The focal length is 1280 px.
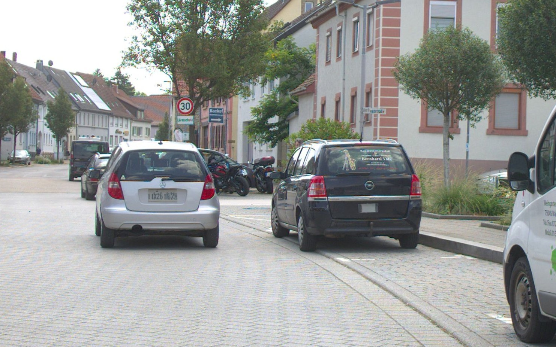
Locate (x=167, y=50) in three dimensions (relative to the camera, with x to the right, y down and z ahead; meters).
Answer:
(-3.78, -4.19, 44.16)

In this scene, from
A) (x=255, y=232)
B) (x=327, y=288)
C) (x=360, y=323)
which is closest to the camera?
(x=360, y=323)

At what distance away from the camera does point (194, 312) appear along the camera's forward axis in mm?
11823

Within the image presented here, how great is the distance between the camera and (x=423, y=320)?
36.5 feet

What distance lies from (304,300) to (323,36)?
52.6 m

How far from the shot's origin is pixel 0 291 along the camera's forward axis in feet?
44.2

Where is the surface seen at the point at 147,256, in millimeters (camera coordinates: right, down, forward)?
(-1776, 1130, 17512)

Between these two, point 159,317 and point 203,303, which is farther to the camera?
point 203,303

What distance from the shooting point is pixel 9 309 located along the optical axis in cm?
1202

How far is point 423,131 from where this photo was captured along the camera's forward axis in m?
42.1

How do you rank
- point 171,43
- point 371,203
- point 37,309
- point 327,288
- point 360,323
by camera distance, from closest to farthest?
1. point 360,323
2. point 37,309
3. point 327,288
4. point 371,203
5. point 171,43

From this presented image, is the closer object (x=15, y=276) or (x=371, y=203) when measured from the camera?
(x=15, y=276)

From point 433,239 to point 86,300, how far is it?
7.77 m

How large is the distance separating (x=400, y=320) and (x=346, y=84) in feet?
128

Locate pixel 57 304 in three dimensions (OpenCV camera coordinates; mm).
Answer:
(-2132, 1257, 12435)

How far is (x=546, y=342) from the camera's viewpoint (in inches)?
372

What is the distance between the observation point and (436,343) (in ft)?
32.4

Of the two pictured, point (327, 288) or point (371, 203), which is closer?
point (327, 288)

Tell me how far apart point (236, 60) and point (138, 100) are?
3824 millimetres

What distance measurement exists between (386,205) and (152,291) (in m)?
5.22

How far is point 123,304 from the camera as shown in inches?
485

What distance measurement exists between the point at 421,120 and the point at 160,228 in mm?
24800

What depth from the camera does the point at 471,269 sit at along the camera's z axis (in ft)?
51.3
